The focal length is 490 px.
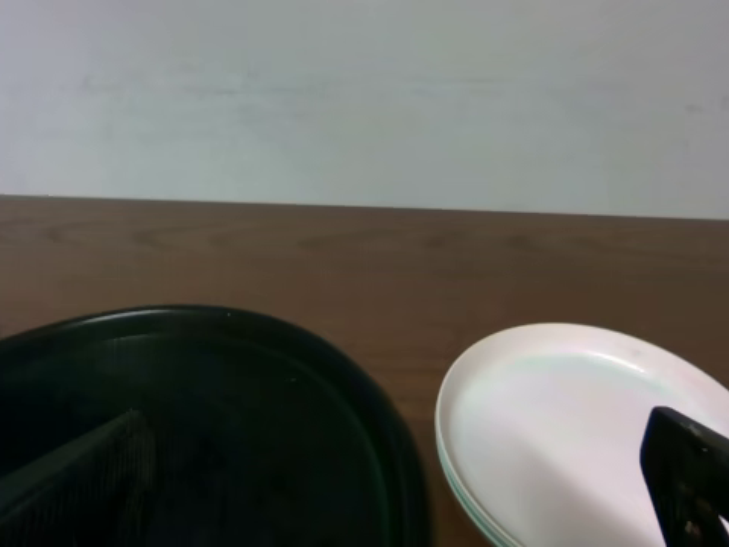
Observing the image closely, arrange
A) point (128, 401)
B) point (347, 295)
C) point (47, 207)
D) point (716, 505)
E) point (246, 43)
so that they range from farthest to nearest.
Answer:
point (47, 207) → point (246, 43) → point (347, 295) → point (128, 401) → point (716, 505)

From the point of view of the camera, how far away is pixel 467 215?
0.60 m

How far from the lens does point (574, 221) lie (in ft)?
1.88

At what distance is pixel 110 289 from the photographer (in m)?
0.47

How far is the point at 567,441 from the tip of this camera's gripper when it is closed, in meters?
0.24

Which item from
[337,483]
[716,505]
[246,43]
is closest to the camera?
[716,505]

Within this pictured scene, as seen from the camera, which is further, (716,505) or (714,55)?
(714,55)

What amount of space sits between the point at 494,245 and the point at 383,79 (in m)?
0.22

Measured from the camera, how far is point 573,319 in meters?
0.41

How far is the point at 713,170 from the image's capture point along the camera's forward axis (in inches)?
21.23

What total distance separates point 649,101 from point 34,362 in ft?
2.03

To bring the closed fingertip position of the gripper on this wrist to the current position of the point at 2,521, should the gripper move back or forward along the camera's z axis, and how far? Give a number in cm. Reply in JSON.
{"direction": "back", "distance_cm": 3.2}

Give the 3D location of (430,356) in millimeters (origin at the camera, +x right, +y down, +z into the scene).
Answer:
(51, 64, 378)

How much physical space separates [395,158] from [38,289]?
1.279 feet

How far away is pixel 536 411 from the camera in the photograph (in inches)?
12.39

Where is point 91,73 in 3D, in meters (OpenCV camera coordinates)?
(-0.317, -0.233, 0.585)

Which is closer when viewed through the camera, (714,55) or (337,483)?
(337,483)

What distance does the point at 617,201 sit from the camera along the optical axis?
57.3 cm

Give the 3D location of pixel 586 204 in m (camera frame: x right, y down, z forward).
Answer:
(0.268, -0.083, 0.579)

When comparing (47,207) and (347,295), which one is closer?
(347,295)

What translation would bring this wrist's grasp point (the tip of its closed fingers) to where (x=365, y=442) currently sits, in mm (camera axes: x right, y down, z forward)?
(-4, 70, 210)

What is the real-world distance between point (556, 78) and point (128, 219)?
517 mm

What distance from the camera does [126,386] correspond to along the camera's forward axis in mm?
355

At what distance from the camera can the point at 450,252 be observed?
20.28 inches

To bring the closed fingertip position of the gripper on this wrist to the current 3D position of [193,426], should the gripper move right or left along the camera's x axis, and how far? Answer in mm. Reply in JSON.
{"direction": "left", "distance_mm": 114}

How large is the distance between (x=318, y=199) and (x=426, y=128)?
6.34 inches

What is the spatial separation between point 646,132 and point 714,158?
8.7 cm
